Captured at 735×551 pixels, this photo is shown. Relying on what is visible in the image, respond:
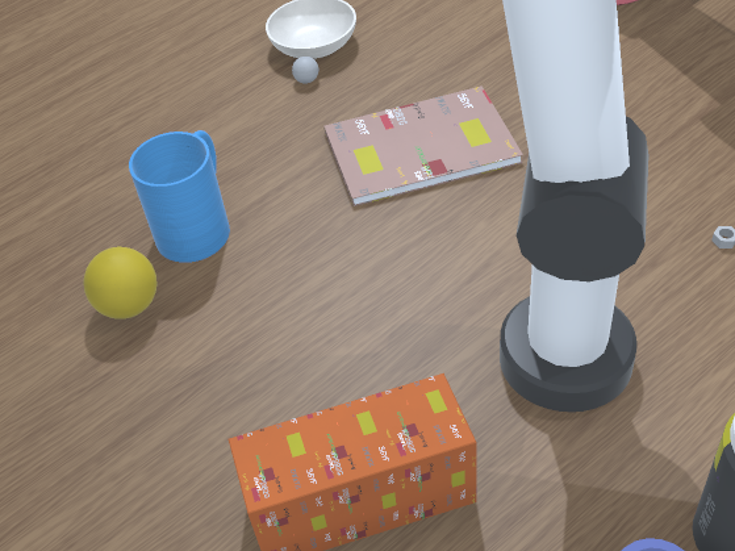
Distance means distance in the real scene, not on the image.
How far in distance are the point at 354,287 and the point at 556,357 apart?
0.714ft

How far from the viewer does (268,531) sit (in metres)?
0.704

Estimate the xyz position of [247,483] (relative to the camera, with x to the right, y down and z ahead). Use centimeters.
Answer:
(-8.6, 15.0, 69.4)

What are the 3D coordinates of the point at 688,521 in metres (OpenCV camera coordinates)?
(0.240, 0.185, 0.745)

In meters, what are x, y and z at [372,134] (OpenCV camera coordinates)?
(0.005, -0.152, 1.060)

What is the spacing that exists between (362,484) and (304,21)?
0.706 m

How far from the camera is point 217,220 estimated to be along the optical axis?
3.142ft

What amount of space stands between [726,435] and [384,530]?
0.262m

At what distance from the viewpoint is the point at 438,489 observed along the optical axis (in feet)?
2.413

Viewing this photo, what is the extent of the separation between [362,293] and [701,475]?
13.15 inches

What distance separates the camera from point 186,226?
3.067 feet

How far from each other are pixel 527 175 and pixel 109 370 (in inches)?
16.79

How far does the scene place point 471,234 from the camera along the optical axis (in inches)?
37.93

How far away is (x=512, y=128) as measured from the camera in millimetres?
1065

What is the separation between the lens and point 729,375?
83.0 cm

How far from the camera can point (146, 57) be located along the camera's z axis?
4.001ft

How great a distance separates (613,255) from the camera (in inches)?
26.86

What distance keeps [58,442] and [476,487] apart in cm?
36.4
